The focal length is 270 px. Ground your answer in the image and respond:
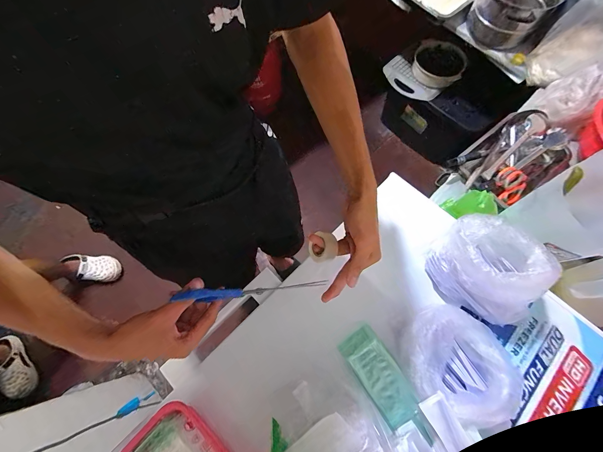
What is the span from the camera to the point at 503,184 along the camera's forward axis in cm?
72.3

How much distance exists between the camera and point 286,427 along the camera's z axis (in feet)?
1.206

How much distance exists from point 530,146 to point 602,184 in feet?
0.971

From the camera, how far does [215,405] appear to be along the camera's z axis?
44.8 cm

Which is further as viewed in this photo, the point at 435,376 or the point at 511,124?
the point at 511,124

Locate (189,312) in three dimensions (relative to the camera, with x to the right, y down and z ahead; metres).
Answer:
(-0.166, 0.128, 0.398)

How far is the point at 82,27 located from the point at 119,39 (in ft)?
0.117

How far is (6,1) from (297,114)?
1.129 ft

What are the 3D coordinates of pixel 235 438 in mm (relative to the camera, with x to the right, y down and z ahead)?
(-105, 337, 425)

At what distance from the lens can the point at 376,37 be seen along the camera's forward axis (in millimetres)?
1358

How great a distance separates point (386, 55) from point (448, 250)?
4.261 ft

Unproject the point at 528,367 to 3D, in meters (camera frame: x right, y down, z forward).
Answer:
(0.398, 0.248, 0.471)

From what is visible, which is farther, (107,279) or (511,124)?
(107,279)

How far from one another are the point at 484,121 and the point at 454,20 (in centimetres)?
44.2

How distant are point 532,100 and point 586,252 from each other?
0.681 metres

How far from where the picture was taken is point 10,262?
31.9 centimetres

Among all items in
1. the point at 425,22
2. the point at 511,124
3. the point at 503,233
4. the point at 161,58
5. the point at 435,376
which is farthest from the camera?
the point at 425,22

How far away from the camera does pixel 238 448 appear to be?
418 mm

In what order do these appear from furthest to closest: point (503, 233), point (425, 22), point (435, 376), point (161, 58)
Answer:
point (425, 22), point (503, 233), point (435, 376), point (161, 58)

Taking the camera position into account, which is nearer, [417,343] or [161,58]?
[161,58]

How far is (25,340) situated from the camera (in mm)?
1238

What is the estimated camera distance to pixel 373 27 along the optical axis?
1.341 meters

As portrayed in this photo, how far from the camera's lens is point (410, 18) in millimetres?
1228
